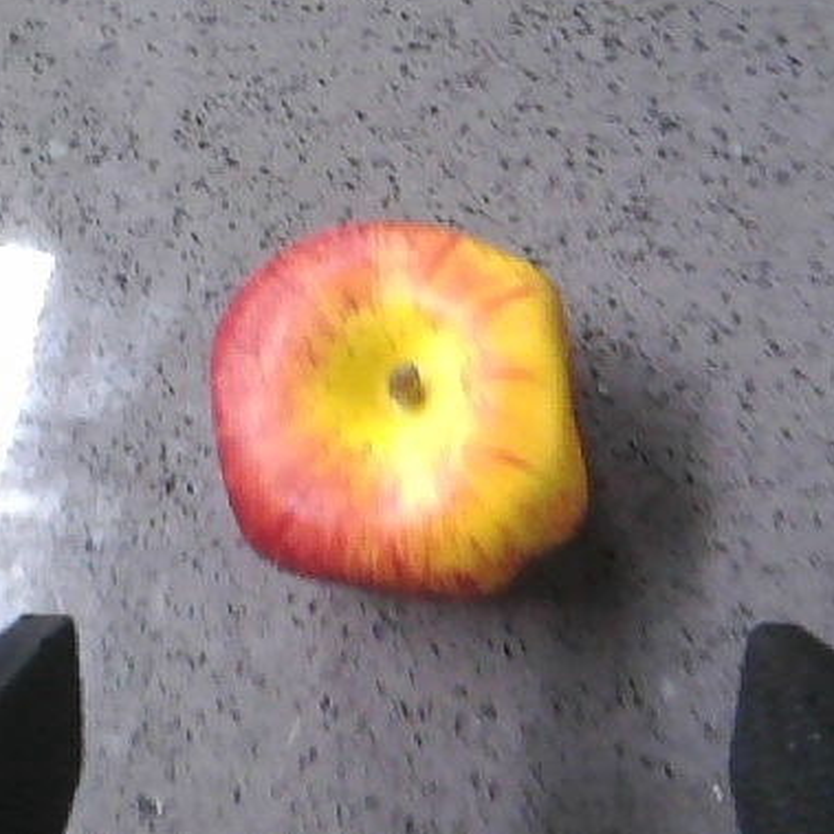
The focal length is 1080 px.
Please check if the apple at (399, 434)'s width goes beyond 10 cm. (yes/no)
no
